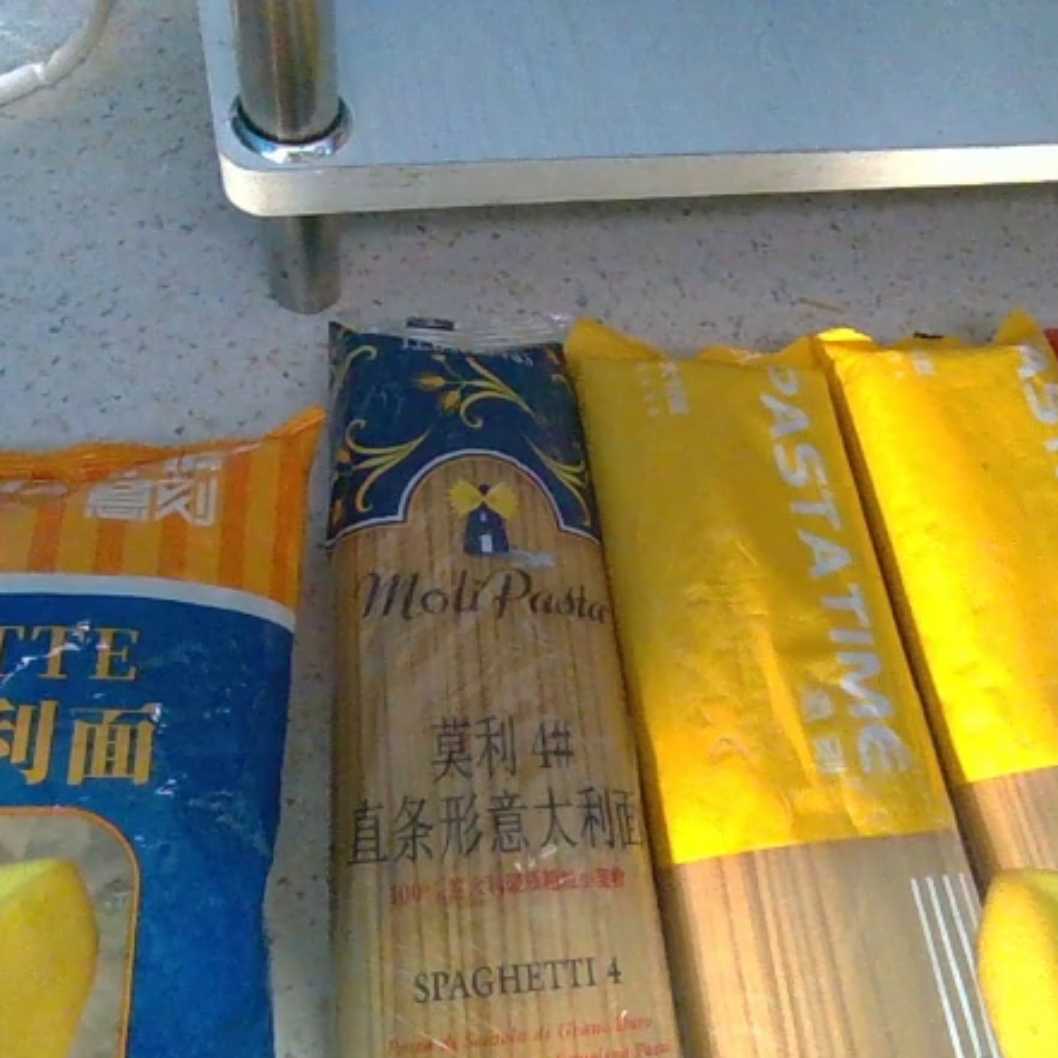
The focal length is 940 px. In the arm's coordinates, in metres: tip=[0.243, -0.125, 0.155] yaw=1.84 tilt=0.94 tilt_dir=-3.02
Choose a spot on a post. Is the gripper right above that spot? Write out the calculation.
Post: at (291, 118)
Spot straight below the gripper: (426, 975)
Gap right in the picture ≈ -0.048 m
Gap up in the picture ≈ 0.198 m
Picture right, in the arm's axes = (cos(yaw), sin(yaw)) = (cos(1.84), sin(1.84)) = (-0.266, 0.964)
Picture up, in the arm's axes = (-sin(yaw), cos(yaw)) = (-0.964, -0.266)
Move = gap right × picture right + gap up × picture up = -0.048 × (-0.266, 0.964) + 0.198 × (-0.964, -0.266) = (-0.178, -0.099) m
New position = tip + move = (0.243, -0.125) + (-0.178, -0.099) = (0.065, -0.224) m
Distance to move = √((-0.178)² + (-0.099)²) = 0.204 m
Lined up (within 0.02 m)? 0.204 ≥ 0.02, so no
